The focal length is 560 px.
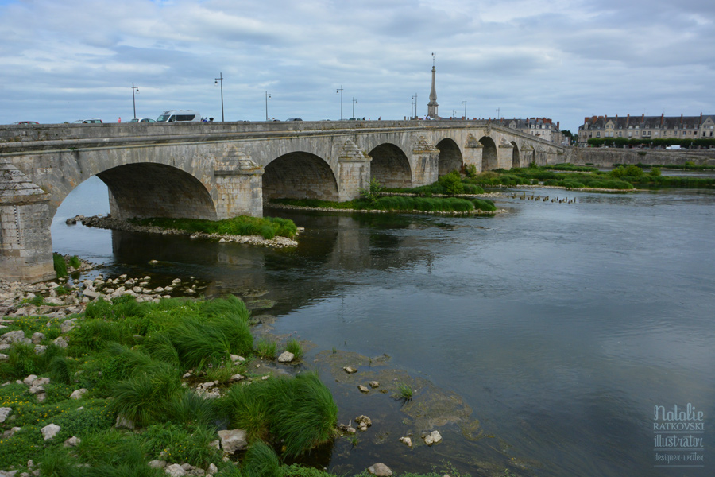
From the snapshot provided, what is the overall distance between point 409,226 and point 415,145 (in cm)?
1634

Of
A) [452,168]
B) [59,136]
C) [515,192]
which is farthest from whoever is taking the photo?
[452,168]

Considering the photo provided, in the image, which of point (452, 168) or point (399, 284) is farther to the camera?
point (452, 168)

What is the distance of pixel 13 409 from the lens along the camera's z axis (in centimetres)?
829

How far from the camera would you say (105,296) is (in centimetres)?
1543

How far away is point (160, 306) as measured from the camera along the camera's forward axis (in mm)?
13953

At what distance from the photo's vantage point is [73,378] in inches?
381

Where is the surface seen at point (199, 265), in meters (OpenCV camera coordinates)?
(-5.81, 0.98, 20.41)

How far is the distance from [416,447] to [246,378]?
3.66 metres

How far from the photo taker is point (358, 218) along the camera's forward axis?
3247 centimetres

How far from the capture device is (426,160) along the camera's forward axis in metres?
44.5

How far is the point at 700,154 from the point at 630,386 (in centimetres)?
7701

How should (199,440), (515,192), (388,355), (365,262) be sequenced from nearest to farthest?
1. (199,440)
2. (388,355)
3. (365,262)
4. (515,192)

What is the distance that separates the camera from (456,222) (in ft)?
103

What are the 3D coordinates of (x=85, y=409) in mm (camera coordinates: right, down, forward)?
(-4151, 2612, 8492)

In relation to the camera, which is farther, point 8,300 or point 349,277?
point 349,277

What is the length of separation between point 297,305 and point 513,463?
8.70 metres

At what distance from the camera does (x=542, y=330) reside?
14062mm

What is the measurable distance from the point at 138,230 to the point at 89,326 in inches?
643

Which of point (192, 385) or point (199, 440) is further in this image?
point (192, 385)

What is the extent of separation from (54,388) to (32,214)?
917 centimetres

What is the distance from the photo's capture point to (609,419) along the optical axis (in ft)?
32.2

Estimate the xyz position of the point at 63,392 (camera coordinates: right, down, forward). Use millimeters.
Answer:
(-4837, 2533, 9172)
